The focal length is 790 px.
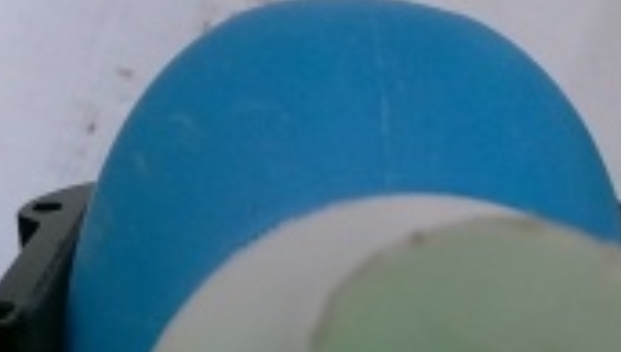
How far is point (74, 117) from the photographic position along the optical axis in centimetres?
38.4

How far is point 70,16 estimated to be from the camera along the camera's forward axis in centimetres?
38.6

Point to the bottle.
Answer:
(335, 154)

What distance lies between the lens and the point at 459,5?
0.39 metres

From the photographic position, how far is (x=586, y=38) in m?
0.40

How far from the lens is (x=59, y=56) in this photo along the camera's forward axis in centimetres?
38.5

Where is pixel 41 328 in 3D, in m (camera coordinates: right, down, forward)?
(-0.029, 0.016, 0.082)

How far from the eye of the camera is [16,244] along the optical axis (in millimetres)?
381

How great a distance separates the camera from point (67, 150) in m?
0.38

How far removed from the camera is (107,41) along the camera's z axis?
1.267ft
